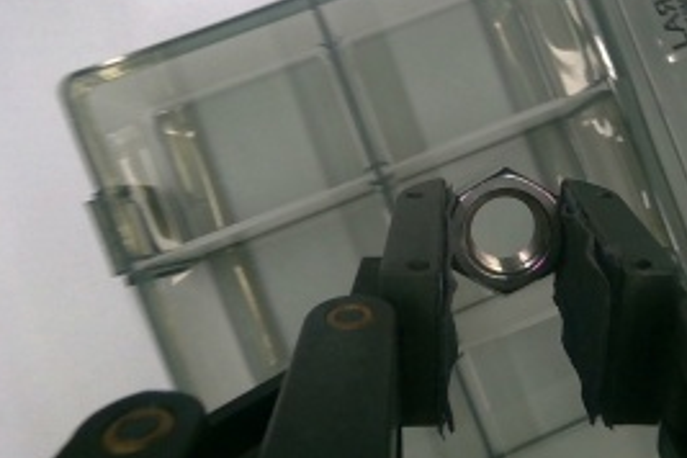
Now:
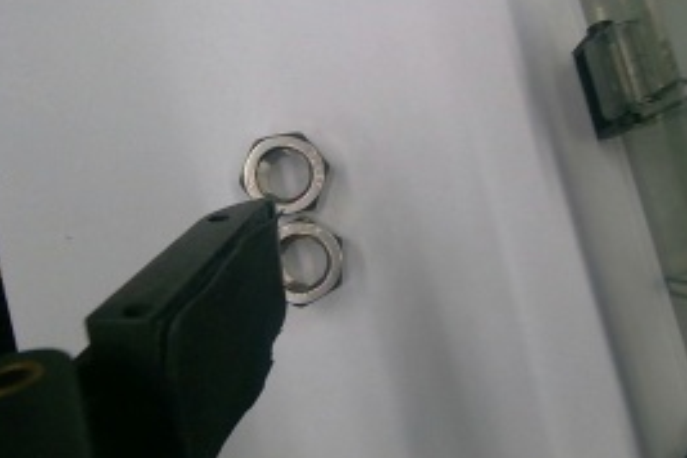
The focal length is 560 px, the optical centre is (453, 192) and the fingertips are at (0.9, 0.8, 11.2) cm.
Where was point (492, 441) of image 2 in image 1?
out of view
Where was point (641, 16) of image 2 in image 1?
[121, 189]
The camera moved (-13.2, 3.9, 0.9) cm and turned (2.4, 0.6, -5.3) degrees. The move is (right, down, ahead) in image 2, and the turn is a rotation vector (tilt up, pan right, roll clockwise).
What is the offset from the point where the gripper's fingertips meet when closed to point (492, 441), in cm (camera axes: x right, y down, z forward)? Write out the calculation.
In image 1: out of view, so can't triangulate
Depth ≈ 15.7 cm
Right of the camera = (x − centre x) × depth / focal length = (492 − 453) × 15.7 / 560 = 1.1 cm
Down from the camera = (y − centre y) × depth / focal length = (441 − 192) × 15.7 / 560 = 7.0 cm
From the fingertips = (right, down, depth) − fingertips = (1.1, 7.0, 15.7) − (0.9, 0.8, 11.2) = (0.2, 6.2, 4.5) cm
Would closing now pinch that exact spot? no
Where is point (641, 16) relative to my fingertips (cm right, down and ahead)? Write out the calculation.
In image 1: (121, 189)
Lens distortion: small
Without the rotation = (121, 189) rotated by (-2.4, -0.6, 5.3) degrees = (114, 181)
Disparity in x = 114 − 641 = -527 px
Pixels from centre = 114 − 453 = -339 px
Depth = (focal length × move right − pixels from centre × move ahead) / disparity = (560 × (-13.2) − (-339) × 0.9) / (-527) = (-7392 − (-305.1)) / (-527) = -7086.9 / (-527) = 13.4 cm
Right of the camera = (x − centre x) × depth / focal length = (641 − 453) × 13.4 / 560 = 4.5 cm
Down from the camera = (y − centre y) × depth / focal length = (16 − 192) × 13.4 / 560 = -4.2 cm
From the fingertips = (right, down, depth) − fingertips = (4.5, -4.2, 13.4) − (0.9, 0.8, 11.2) = (3.6, -5.0, 2.2) cm
Would closing now pinch that exact spot? no
